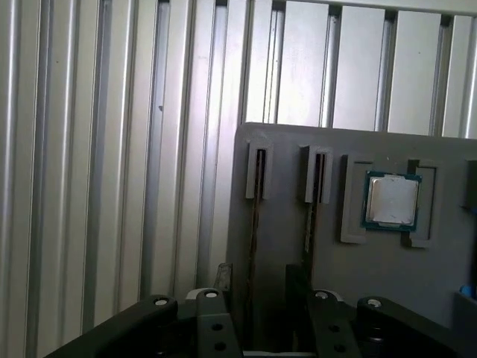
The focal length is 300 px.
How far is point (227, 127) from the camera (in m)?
0.203
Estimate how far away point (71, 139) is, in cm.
20.2
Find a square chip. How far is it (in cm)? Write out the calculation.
Position in the image: (390, 208)
Edge pixels: (389, 229), (394, 174)
Size in pixels = √((394 - 389)² + (229 - 174)²) = 55 px
Real size ≈ 3.6 cm
Distance from the camera = focal length · real size / size in pixels = 300 · 3.6 / 55 = 19.6 cm
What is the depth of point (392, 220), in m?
0.189
